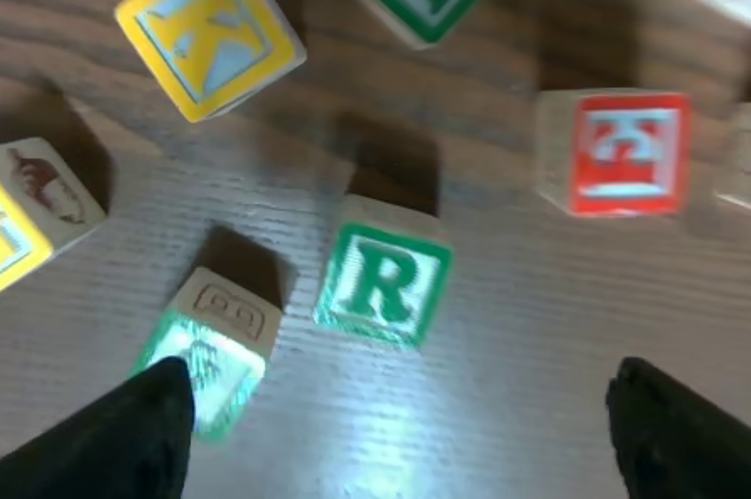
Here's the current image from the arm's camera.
[request] Estimate the straight-line distance from the gripper tips to the green block at pixel [390, 257]. (in meters) A rough figure will do.
[reply] About 0.05 meters straight-line.
[request] Checking alignment with the yellow-framed cube at pixel [203, 24]: does the arm go left or right?
[reply] From what I can see, left.
[request] Is the red-faced block at pixel [613, 134] left or right of the gripper, and by how much (meters)? A rough figure will do.
[reply] It's 0.05 meters to the right.
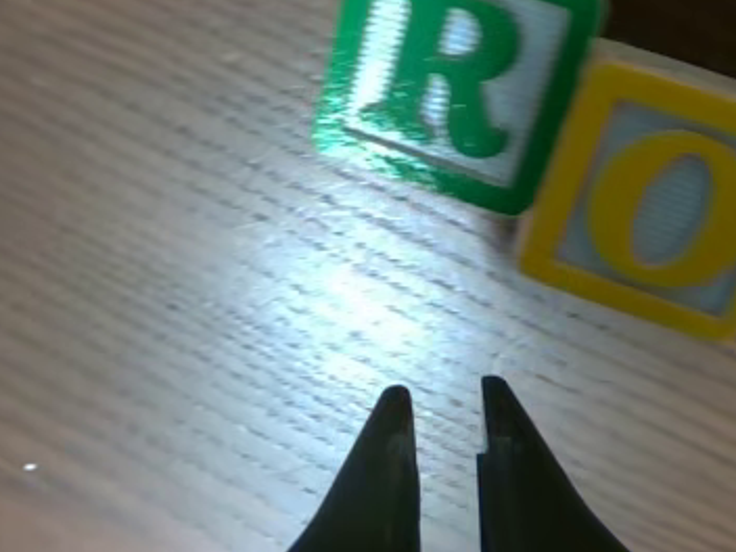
[request] Estimate the straight-line distance from the gripper tips to the green block at pixel [467, 24]. (in meters) A rough figure will do.
[reply] About 0.06 meters straight-line.
[request] Checking alignment with the yellow-framed cube at pixel [691, 159]: does the arm go left or right?
[reply] From what I can see, right.
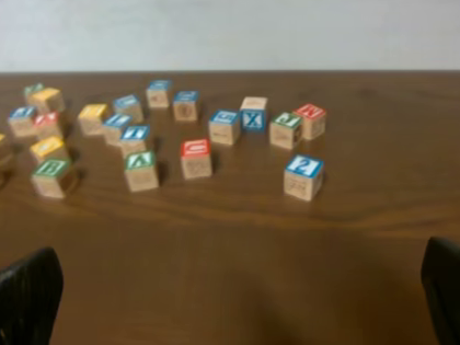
[request] Estimate the straight-line distance from the gripper tips to the green block at pixel [139, 160]. (in meters) A rough figure will do.
[reply] About 0.30 meters straight-line.
